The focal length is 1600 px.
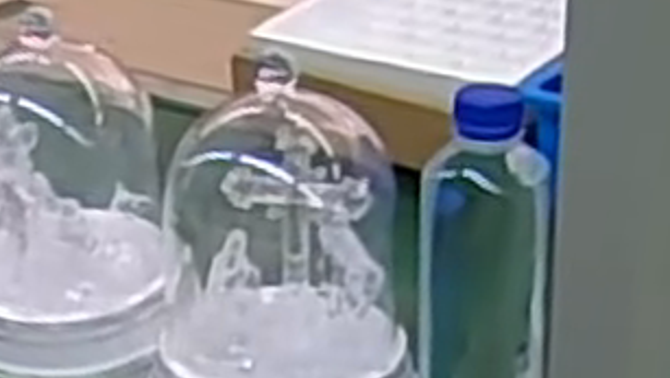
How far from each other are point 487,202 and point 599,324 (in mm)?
101

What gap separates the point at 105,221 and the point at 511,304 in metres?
0.298

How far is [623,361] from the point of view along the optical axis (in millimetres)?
713

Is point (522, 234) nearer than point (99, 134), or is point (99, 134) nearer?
point (522, 234)

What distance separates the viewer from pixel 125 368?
3.087 ft

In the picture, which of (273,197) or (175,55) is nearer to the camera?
(273,197)

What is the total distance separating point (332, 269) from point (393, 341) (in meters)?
0.052

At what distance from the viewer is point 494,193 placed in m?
0.772

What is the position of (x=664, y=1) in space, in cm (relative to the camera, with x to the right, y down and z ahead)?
(13.1, -7.5, 64.9)

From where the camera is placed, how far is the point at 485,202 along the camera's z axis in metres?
0.780

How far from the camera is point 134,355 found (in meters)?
0.940

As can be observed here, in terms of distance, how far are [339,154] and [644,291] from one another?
0.224 m

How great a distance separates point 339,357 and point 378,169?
0.105 meters

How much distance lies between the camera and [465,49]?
1.328m

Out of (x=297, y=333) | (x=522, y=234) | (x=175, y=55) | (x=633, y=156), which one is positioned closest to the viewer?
(x=633, y=156)

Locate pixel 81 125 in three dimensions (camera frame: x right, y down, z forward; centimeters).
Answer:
(-15.0, -3.8, 94.1)

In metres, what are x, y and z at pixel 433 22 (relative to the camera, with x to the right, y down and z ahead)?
(0.083, -0.141, 1.365)

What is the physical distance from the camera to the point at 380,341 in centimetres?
88.8

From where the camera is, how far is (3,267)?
3.245 ft

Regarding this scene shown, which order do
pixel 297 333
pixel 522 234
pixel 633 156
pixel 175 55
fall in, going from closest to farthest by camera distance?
1. pixel 633 156
2. pixel 522 234
3. pixel 297 333
4. pixel 175 55

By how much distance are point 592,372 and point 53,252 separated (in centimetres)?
36.7

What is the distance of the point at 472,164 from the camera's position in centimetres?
77.3

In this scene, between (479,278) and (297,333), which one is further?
(297,333)
